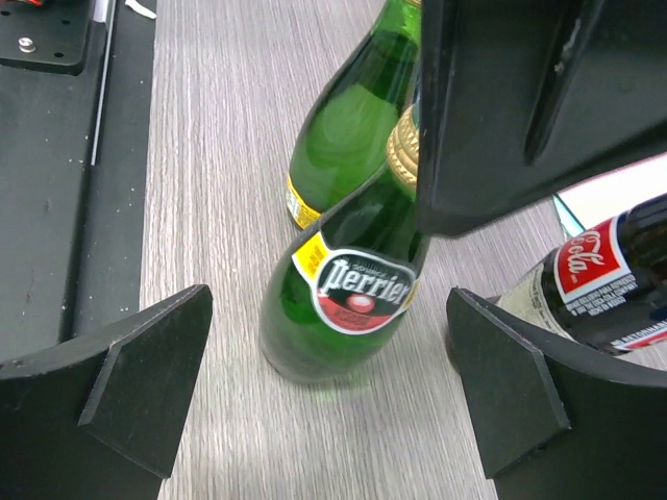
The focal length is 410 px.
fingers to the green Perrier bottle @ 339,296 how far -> approx. 6 mm
